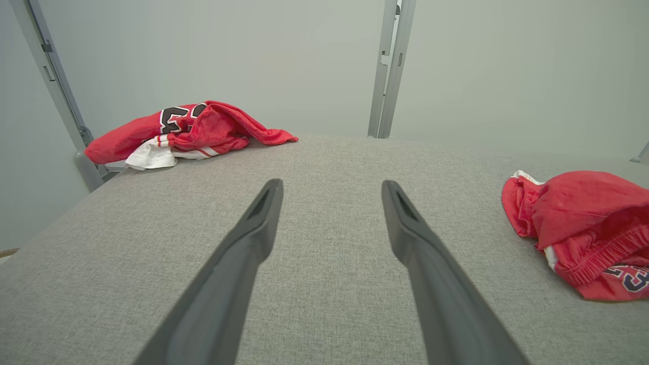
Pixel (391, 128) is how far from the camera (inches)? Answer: The camera is 32.3 in from pixel (391, 128).
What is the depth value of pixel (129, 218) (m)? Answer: About 0.275 m from the camera.
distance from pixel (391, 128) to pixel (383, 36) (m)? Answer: I get 0.276 m.
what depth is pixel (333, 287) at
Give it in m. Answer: About 0.212 m.
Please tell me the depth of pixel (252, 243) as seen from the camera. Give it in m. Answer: Somewhere near 0.075 m.
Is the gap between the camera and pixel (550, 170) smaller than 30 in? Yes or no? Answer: Yes
